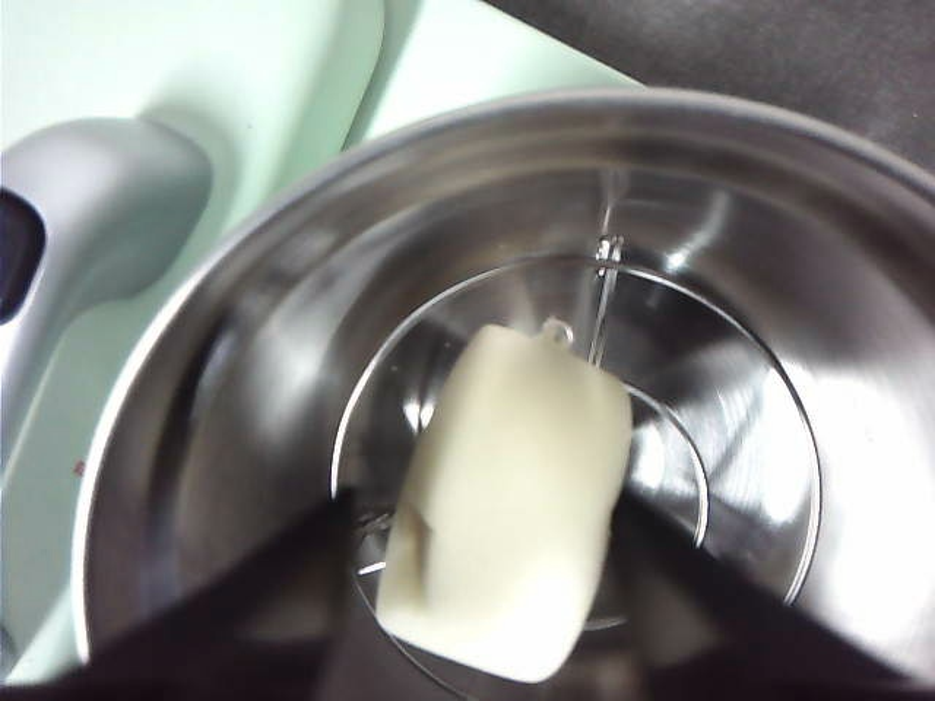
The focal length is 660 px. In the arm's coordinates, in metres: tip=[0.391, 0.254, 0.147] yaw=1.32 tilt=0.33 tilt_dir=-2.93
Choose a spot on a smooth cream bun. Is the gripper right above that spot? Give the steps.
Smooth cream bun: pixel (510, 504)
Spot straight below the gripper: (484, 506)
Gap right in the image: about 0.006 m
Gap up in the image: about 0.005 m
Image right, in the arm's axes = (cos(yaw), sin(yaw)) = (cos(1.32), sin(1.32)) = (0.248, 0.969)
Image up, in the arm's axes = (-sin(yaw), cos(yaw)) = (-0.969, 0.248)
Move = gap right * image right + gap up * image up = 0.006 * (0.248, 0.969) + 0.005 * (-0.969, 0.248) = (-0.003, 0.007) m
Target = tip + move = (0.391, 0.254) + (-0.003, 0.007) = (0.388, 0.261) m
Distance to move = sqrt((-0.003)^2 + 0.007^2) = 0.008 m
Lined up (within 0.02 m)? 0.008 < 0.02, so yes
